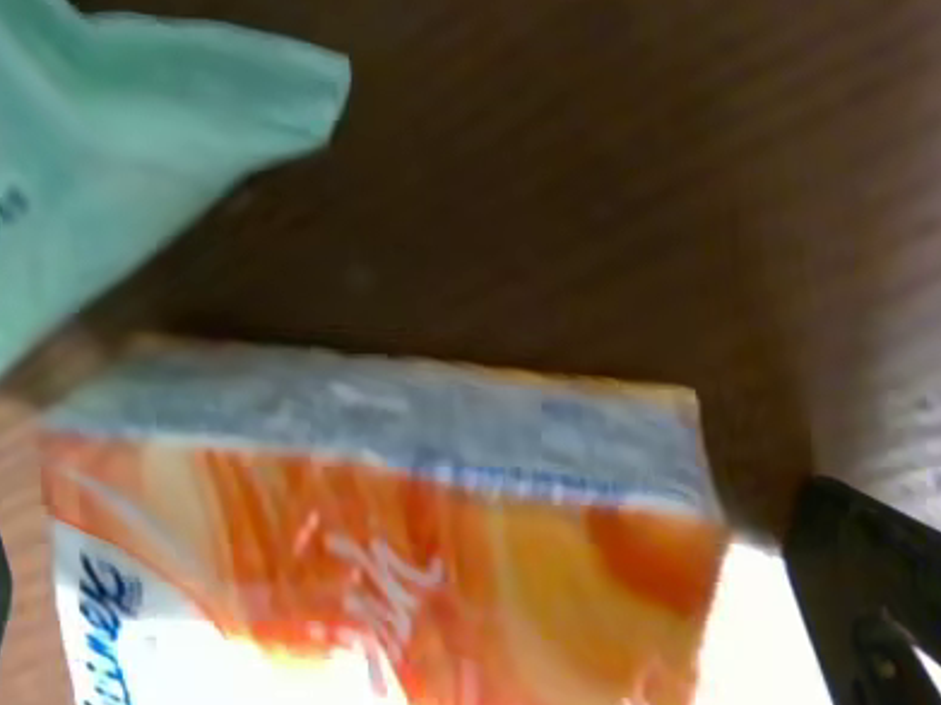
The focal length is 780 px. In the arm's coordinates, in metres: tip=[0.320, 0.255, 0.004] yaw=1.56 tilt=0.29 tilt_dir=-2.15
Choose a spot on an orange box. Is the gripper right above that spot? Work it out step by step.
Orange box: pixel (340, 501)
Spot straight below the gripper: (378, 567)
Error right in the picture ~ 0.000 m
Error up in the picture ~ 0.017 m
Picture right, in the arm's axes = (cos(yaw), sin(yaw)) = (cos(1.56), sin(1.56)) = (0.011, 1.000)
Picture up, in the arm's axes = (-sin(yaw), cos(yaw)) = (-1.000, 0.011)
Move = error right * picture right + error up * picture up = 0.000 * (0.011, 1.000) + 0.017 * (-1.000, 0.011) = (-0.017, 0.000) m
Goal = tip + move = (0.320, 0.255) + (-0.017, 0.000) = (0.303, 0.255) m
Distance to move = sqrt((-0.017)**2 + 0.000**2) = 0.017 m
Lined up (within 0.02 m)? 0.017 < 0.02, so yes
